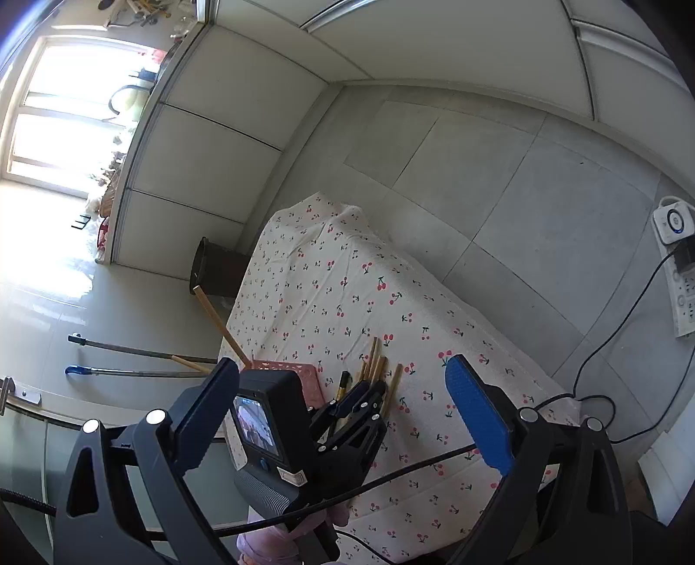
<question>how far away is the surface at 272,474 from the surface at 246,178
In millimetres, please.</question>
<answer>Around 1221 mm</answer>
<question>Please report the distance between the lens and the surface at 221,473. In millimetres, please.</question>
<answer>Around 534 mm</answer>
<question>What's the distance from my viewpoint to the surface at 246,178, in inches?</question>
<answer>Around 44.0 in</answer>
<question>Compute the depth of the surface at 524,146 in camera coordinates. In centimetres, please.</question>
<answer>Around 41.8 cm</answer>
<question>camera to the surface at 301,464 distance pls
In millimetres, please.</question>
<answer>Around 152 mm</answer>
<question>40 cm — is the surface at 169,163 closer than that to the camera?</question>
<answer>No</answer>
